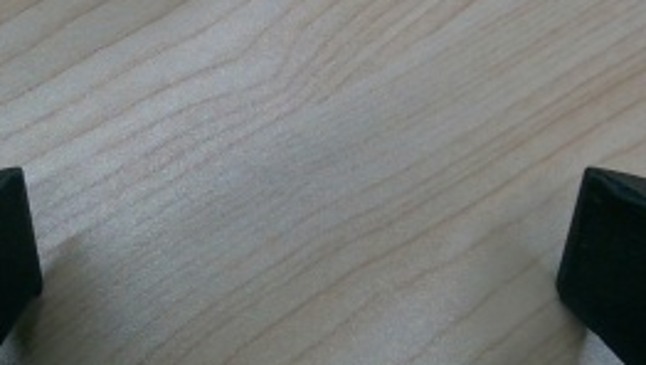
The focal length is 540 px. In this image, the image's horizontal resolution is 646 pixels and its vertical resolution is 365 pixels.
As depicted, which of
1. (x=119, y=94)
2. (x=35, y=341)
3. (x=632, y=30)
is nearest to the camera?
(x=35, y=341)

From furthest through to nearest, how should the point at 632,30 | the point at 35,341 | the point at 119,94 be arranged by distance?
the point at 632,30, the point at 119,94, the point at 35,341

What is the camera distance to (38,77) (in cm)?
10.8

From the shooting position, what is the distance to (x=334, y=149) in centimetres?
10.9

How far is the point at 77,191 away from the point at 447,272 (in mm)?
72

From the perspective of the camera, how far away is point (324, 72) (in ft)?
0.38

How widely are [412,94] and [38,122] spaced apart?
7.8 cm

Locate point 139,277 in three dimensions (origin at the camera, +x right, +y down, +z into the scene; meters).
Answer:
(-0.034, 0.017, 0.094)

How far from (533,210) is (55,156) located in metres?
0.10

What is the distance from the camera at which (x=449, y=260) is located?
0.10 meters

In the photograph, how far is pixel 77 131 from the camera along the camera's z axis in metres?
0.10

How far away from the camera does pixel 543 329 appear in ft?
0.33

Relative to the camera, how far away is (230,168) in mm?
105

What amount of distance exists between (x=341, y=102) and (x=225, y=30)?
3.0 cm

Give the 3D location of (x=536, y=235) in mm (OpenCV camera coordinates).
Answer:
(40, 10, 107)

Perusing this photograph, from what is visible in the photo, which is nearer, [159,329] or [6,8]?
[159,329]

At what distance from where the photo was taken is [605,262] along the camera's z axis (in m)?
0.08

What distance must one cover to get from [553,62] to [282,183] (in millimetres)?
67

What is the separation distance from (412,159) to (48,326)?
76 mm

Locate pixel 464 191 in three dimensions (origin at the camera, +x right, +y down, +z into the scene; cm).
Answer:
(2.7, 0.2, 10.9)

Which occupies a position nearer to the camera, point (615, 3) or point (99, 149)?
point (99, 149)

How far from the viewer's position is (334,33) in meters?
0.12

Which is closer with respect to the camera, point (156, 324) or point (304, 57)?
point (156, 324)
